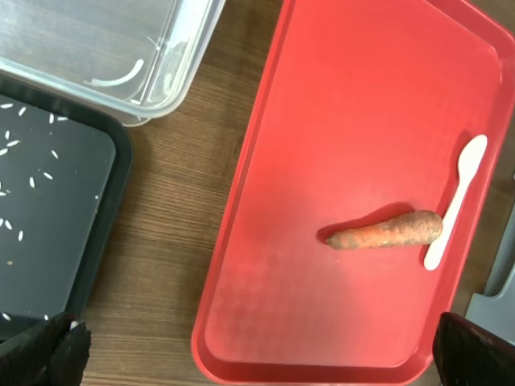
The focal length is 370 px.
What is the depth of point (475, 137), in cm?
39.8
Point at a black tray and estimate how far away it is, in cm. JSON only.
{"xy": [39, 269], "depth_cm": 25.7}
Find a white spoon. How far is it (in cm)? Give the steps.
Location: (474, 152)
Endpoints: (426, 267), (480, 134)
Size in the image = √((480 − 426)² + (267 − 134)²) = 144 px
Physical size ≈ 15.7 cm
Depth = focal length × physical size / size in the image = 370 × 15.7 / 144 = 40.3 cm
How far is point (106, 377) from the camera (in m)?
0.29
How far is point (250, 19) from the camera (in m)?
0.29
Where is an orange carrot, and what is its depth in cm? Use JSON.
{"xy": [413, 229], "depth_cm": 35.5}
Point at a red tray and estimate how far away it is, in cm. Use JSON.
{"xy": [393, 74], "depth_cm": 35.0}
